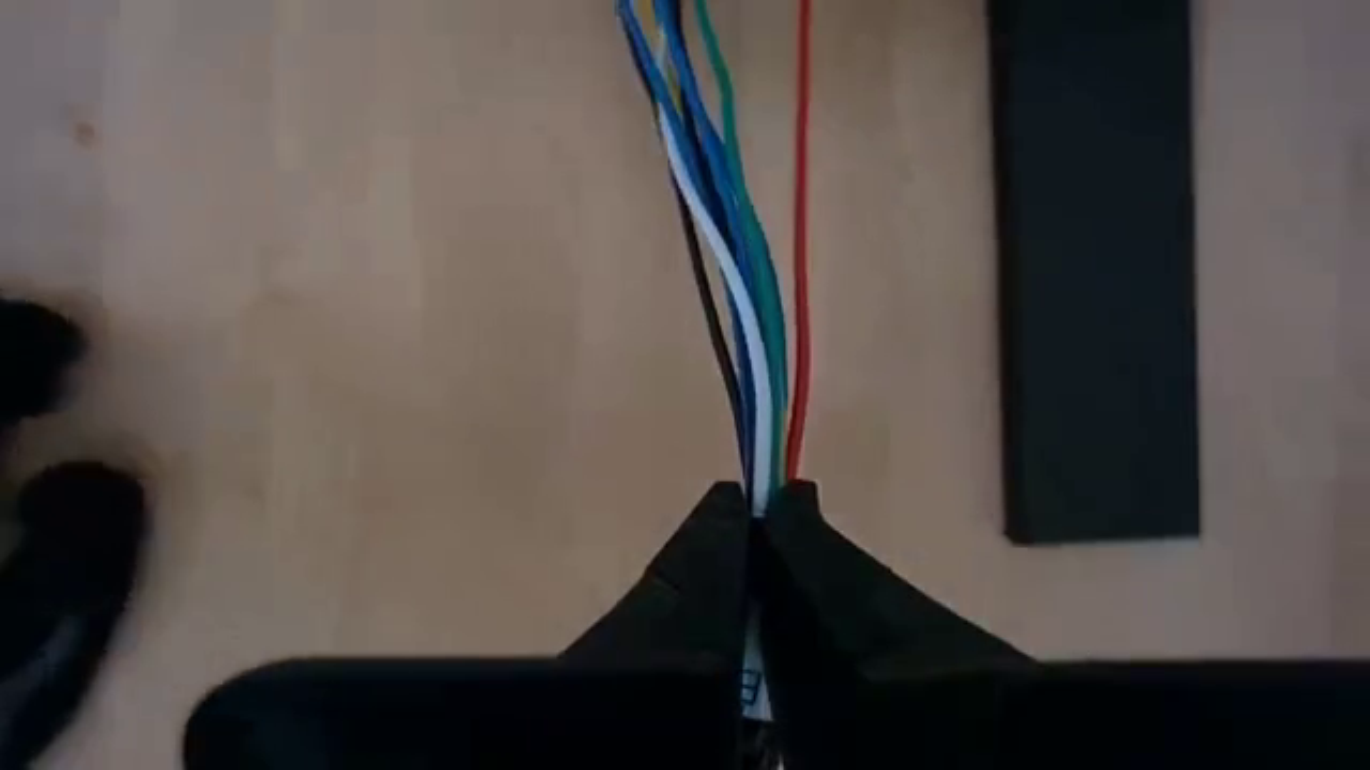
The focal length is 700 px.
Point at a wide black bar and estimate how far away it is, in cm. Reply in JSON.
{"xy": [1092, 56], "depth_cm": 18.4}
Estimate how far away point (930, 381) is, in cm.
18.7
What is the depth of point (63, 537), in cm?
17.1
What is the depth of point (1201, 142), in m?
0.19
